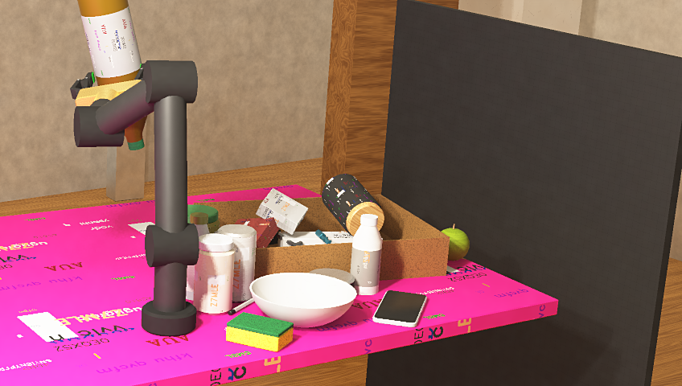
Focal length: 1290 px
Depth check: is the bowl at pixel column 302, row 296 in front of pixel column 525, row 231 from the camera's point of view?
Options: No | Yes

Yes

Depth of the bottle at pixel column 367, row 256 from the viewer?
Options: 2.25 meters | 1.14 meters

2.25 meters

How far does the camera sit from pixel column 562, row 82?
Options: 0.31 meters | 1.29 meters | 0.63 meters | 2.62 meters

2.62 meters

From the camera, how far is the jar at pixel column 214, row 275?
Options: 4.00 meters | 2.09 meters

2.09 meters

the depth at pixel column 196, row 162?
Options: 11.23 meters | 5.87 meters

5.87 meters

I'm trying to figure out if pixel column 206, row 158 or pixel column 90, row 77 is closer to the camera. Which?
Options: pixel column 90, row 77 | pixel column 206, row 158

pixel column 90, row 77

